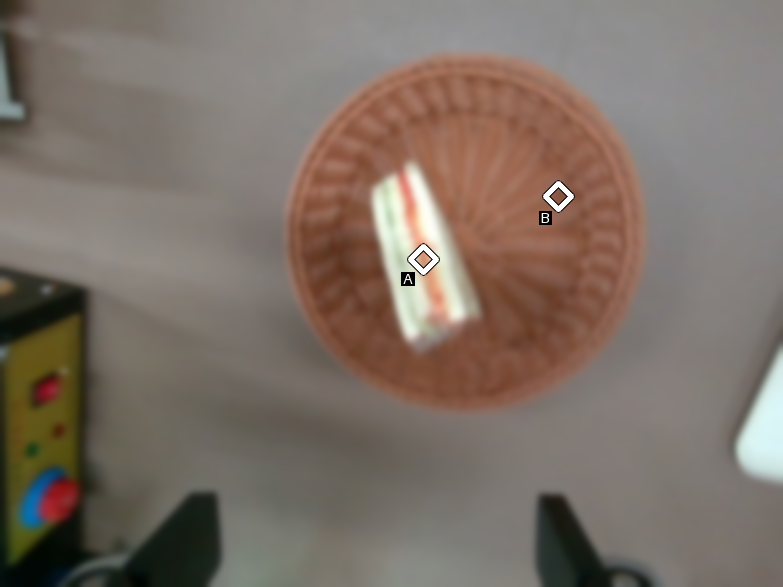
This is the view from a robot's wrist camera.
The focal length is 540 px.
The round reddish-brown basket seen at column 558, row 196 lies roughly 364 millimeters from the fingertips.
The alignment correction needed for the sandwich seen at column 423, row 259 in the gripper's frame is 14 millimeters right and 63 millimeters up.
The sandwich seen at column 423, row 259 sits 404 millimeters from the camera.
